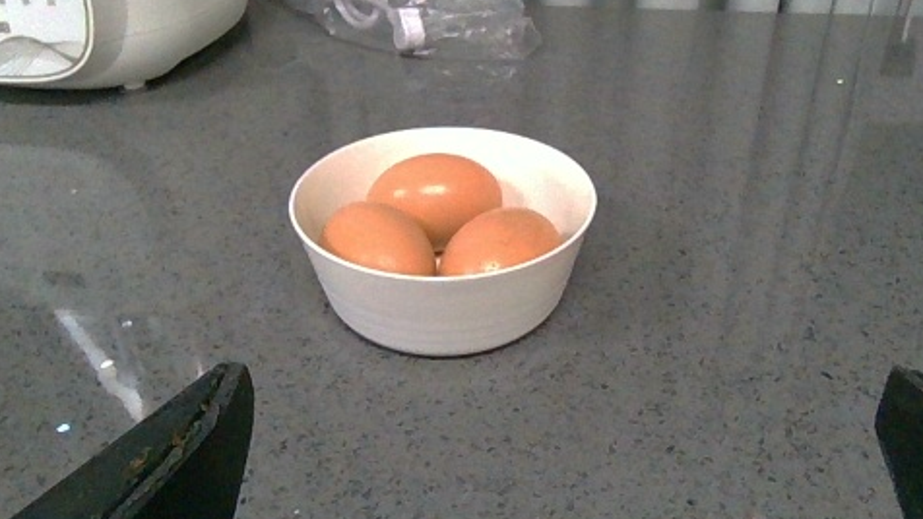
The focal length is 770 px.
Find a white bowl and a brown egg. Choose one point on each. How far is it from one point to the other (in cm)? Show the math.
White bowl: at (464, 314), depth ≈ 27.2 cm
Brown egg: at (365, 235), depth ≈ 28.6 cm
Difference across the image ≈ 4.6 cm
Depth difference = 28.6 − 27.2 = 1.4 cm
Straight-line distance = √(difference across the image² + depth difference²) = √(4.6² + 1.4²) = 4.8 cm
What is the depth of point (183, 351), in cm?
29.6
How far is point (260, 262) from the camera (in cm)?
34.8
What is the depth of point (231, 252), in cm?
35.4
